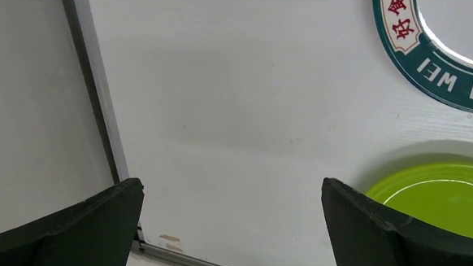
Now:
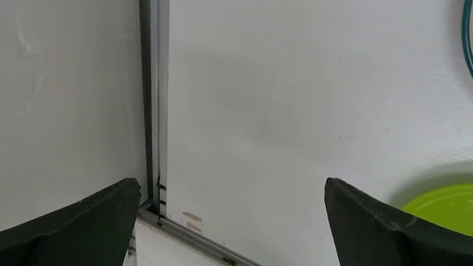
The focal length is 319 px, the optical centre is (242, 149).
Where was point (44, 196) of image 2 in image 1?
hidden
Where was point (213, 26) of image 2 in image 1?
[145, 51]
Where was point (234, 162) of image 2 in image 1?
[197, 179]
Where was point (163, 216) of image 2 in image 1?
[143, 241]
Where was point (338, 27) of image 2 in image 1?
[264, 35]
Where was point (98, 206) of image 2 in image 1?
on the gripper
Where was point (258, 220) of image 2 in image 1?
[233, 230]
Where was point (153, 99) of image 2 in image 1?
[108, 129]
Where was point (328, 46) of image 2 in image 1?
[259, 55]
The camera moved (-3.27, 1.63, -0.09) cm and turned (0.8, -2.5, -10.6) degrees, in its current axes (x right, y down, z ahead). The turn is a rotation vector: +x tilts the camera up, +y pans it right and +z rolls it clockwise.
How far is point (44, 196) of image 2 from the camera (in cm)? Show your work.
Same point in image 1: hidden, so can't triangulate
Depth ≈ 35.1 cm
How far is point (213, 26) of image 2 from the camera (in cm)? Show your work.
Same point in image 1: (145, 51)
Lens distortion: small
With the camera's turn undone = (145, 51) rotated by (-0.8, 2.5, 10.6) degrees = (179, 42)
Parallax in x = 179 − 213 = -34 px
Pixels from centre = 179 − 242 = -63 px
Depth = (focal length × move right − pixels from centre × move ahead) ÷ parallax = (319 × (-3.27) − (-63) × (-0.09)) ÷ (-34) = (-1043.13 − 5.67) ÷ (-34) = -1048.8 ÷ (-34) = 30.8 cm
